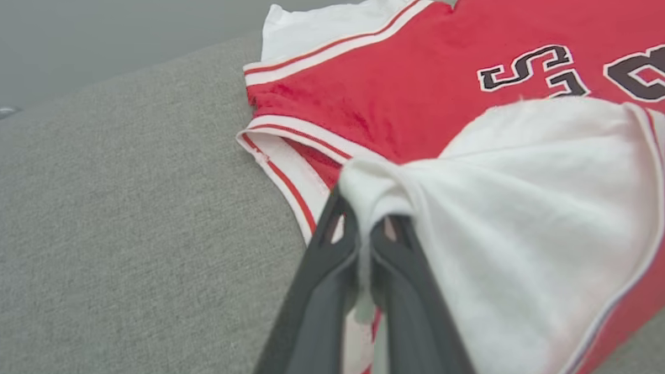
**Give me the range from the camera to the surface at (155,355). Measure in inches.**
7.4 inches

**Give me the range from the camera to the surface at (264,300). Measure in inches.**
7.7 inches

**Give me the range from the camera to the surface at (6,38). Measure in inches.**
20.2 inches

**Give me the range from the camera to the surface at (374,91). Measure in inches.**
10.3 inches

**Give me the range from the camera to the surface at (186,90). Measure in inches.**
12.5 inches

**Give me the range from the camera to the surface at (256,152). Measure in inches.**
9.7 inches

